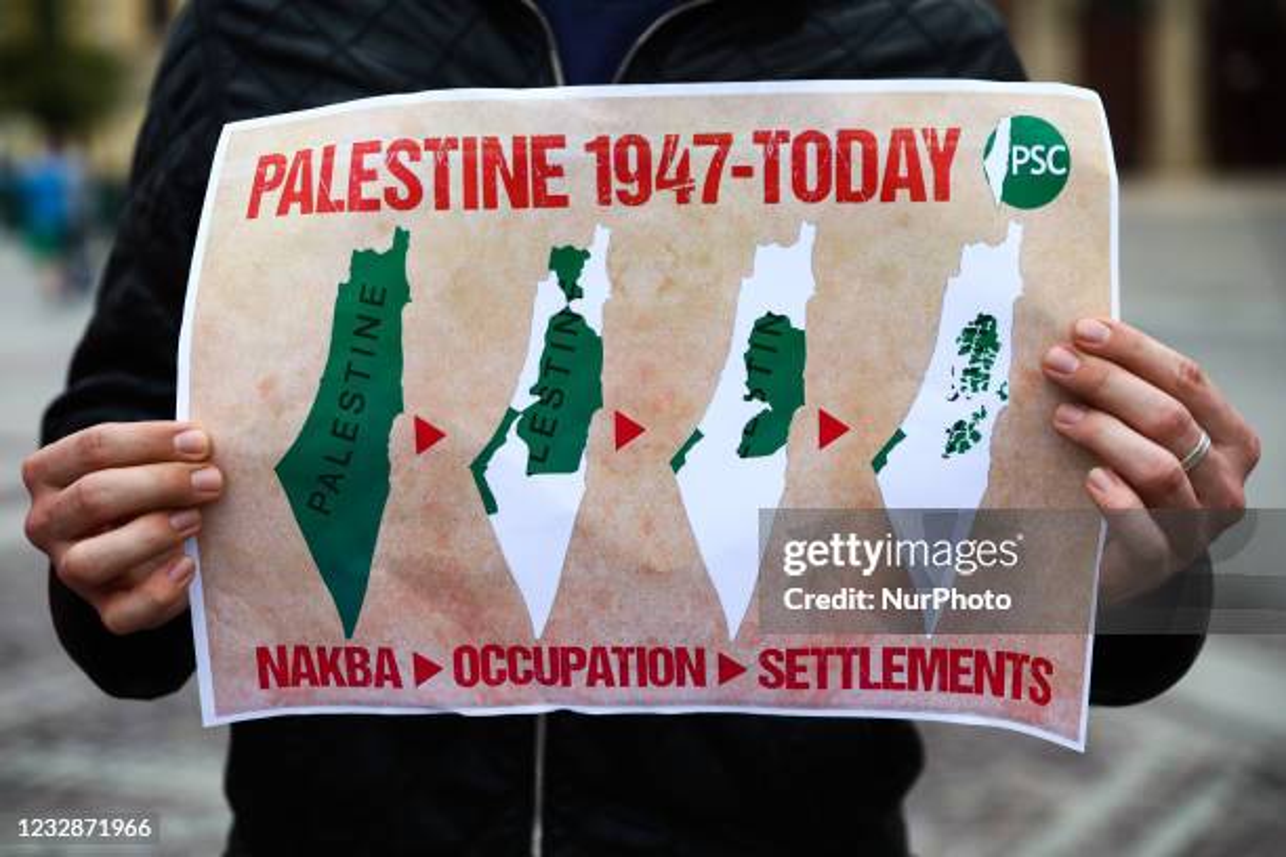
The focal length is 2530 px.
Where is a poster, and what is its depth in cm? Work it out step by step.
Location: (652, 404)
Edges: (179, 416), (1112, 309)
Size in pixels = √((1112 − 179)² + (416 − 309)²) = 939 px
Physical size ≈ 42.0 cm
Distance = focal length × physical size / size in pixels = 2530 × 42.0 / 939 = 113.2 cm
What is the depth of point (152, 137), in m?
1.223
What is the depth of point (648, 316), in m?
1.129
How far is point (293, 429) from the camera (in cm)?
112.6
